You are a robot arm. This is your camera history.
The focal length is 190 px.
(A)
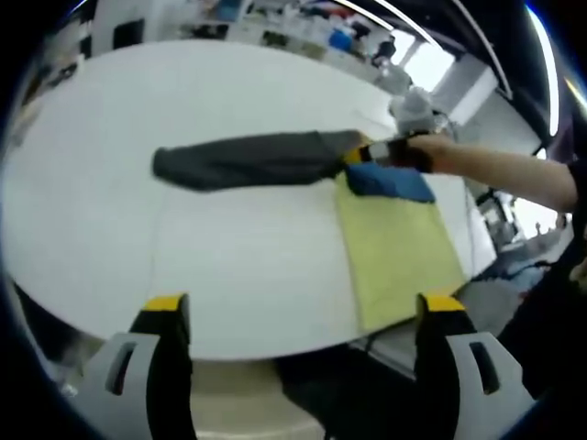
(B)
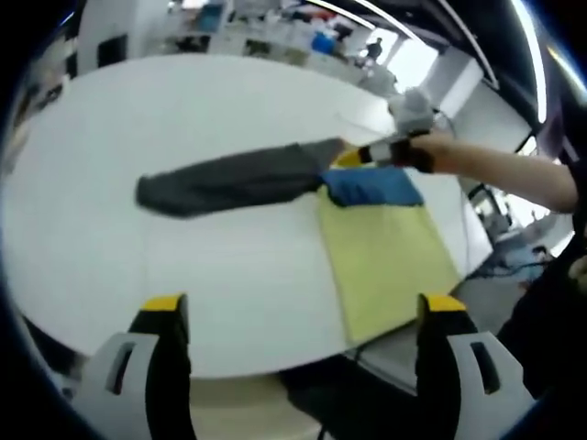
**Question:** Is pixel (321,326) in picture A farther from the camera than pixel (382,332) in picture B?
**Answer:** no

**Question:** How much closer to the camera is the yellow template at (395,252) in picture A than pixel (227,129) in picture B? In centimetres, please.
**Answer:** 4.9 cm

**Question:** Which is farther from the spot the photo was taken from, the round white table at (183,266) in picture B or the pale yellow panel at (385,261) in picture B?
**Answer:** the pale yellow panel

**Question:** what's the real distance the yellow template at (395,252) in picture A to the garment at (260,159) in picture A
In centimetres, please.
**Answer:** 27.7 cm

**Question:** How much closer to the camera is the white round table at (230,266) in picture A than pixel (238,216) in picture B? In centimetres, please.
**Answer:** 6.1 cm

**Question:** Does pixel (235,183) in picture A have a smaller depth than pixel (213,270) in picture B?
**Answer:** no

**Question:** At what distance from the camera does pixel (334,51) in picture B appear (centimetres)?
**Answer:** 181.8 cm

